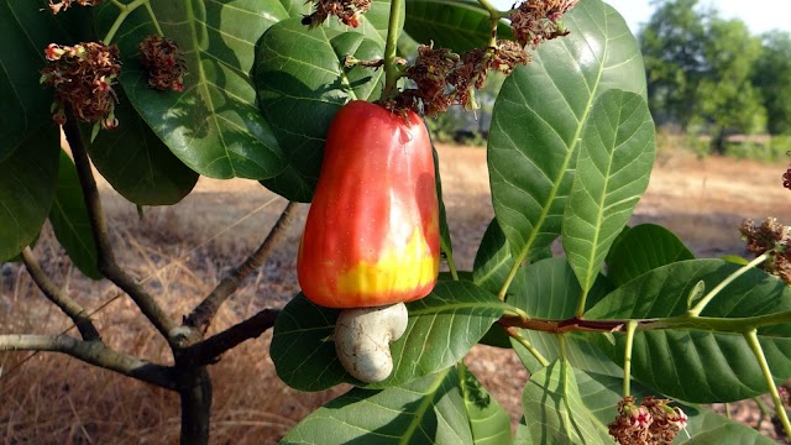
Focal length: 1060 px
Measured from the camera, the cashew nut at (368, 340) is 0.39 meters away.
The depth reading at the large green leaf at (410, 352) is 0.43 meters.
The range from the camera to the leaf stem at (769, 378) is 0.39 meters.
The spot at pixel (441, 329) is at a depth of 0.44 meters.
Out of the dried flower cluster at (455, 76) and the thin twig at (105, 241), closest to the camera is the dried flower cluster.
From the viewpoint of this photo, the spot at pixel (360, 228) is 0.39 meters away.
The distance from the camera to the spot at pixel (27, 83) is 0.41 meters.
